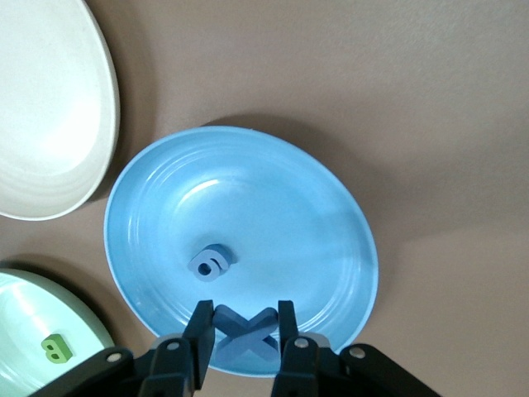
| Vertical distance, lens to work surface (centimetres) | 21 |
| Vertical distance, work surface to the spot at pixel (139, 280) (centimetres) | 2 |
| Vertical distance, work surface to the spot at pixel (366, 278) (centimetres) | 2 |
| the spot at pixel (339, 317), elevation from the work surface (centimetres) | 2 |
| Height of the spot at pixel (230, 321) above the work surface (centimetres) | 9 |
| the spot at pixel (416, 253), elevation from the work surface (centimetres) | 0 |
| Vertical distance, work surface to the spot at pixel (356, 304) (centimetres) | 2 |
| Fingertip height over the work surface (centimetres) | 8 |
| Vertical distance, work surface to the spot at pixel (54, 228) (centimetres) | 0 |
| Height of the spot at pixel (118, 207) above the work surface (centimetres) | 2 |
